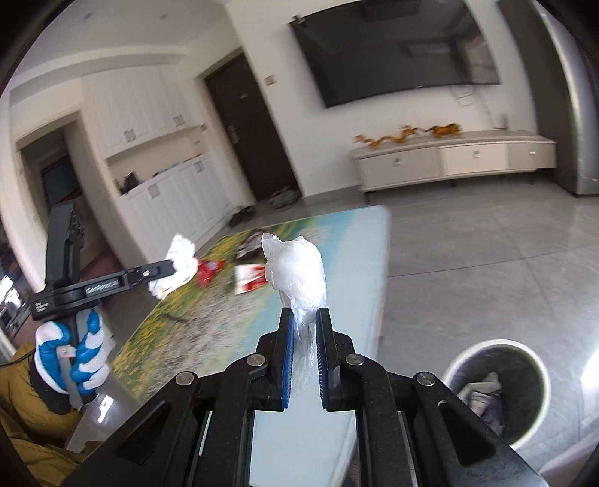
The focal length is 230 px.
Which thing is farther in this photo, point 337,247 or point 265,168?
point 265,168

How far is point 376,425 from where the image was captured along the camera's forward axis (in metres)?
0.05

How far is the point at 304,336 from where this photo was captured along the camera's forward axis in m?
0.11

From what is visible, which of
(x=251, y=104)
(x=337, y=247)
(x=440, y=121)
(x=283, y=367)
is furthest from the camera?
(x=251, y=104)

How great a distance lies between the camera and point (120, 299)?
81.62 inches

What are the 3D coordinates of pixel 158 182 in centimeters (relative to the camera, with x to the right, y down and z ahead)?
(-141.5, -70.5, 182.5)

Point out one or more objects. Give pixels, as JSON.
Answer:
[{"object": "clear plastic bag", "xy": [296, 274]}, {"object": "round white-rimmed trash bin", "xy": [497, 390]}]

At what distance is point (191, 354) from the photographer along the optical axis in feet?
1.06

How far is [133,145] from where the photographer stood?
154.6 centimetres

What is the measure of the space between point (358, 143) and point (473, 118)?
3.319ft

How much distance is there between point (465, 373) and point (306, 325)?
1.417 feet

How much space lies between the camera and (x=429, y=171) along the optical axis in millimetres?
1375

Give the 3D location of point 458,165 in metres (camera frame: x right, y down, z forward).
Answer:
(1.073, -0.631, 1.265)

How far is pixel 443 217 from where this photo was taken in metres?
1.19

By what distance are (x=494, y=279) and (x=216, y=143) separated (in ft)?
9.76

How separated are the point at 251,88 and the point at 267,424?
2.92 metres

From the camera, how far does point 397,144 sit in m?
1.42

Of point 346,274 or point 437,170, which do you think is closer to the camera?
point 346,274
